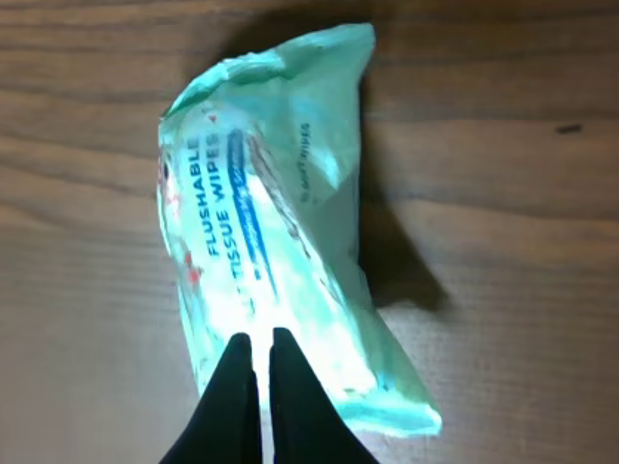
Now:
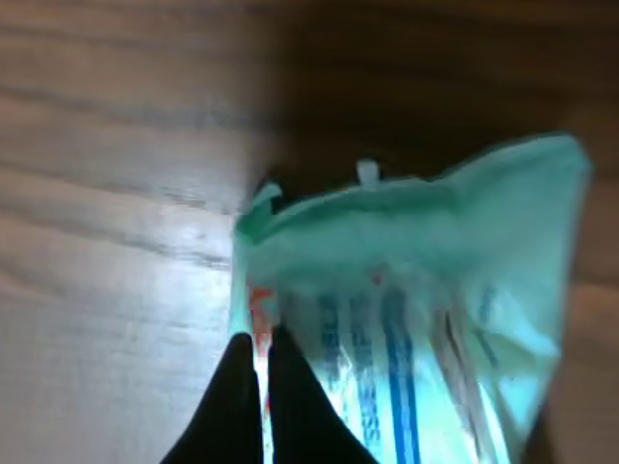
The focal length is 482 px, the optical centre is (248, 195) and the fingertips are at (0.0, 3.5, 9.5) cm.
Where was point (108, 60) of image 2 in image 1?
[80, 62]
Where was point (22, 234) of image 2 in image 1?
[40, 185]
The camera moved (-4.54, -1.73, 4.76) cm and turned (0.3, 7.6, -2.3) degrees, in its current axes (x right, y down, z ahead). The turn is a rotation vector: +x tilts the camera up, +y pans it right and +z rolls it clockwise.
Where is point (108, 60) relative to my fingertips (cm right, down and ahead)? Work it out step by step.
Same point in image 1: (80, 62)
Lens distortion: small
Without the rotation = (80, 62) rotated by (-0.3, -7.6, 2.3) degrees = (11, 49)
Parallax in x = 11 - 108 = -97 px
Pixels from centre = 11 - 248 = -237 px
Depth = (focal length * move right - pixels from centre * move ahead) / parallax = (482 * (-4.54) - (-237) * 4.76) / (-97) = (-2188.28 - (-1128.12)) / (-97) = -1060.16 / (-97) = 10.9 cm
Right of the camera = (x - centre x) * depth / focal length = (108 - 248) * 10.9 / 482 = -3.2 cm
Down from the camera = (y - centre y) * depth / focal length = (60 - 195) * 10.9 / 482 = -3.1 cm
Offset = (right, down, depth) - fingertips = (-3.2, -3.1, 10.9) - (0.0, 3.5, 9.5) = (-3.2, -6.6, 1.4) cm
Would the fingertips close on that exact spot? no
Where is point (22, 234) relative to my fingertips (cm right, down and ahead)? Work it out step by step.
Same point in image 1: (40, 185)
Lens distortion: small
Without the rotation = (40, 185) rotated by (-0.3, -7.6, 2.3) degrees = (-40, 177)
Parallax in x = -40 - 22 = -62 px
Pixels from centre = -40 - 248 = -288 px
Depth = (focal length * move right - pixels from centre * move ahead) / parallax = (482 * (-4.54) - (-288) * 4.76) / (-62) = (-2188.28 - (-1370.88)) / (-62) = -817.4 / (-62) = 13.2 cm
Right of the camera = (x - centre x) * depth / focal length = (22 - 248) * 13.2 / 482 = -6.2 cm
Down from the camera = (y - centre y) * depth / focal length = (234 - 195) * 13.2 / 482 = 1.1 cm
Offset = (right, down, depth) - fingertips = (-6.2, 1.1, 13.2) - (0.0, 3.5, 9.5) = (-6.2, -2.4, 3.7) cm
Would the fingertips close on that exact spot? no
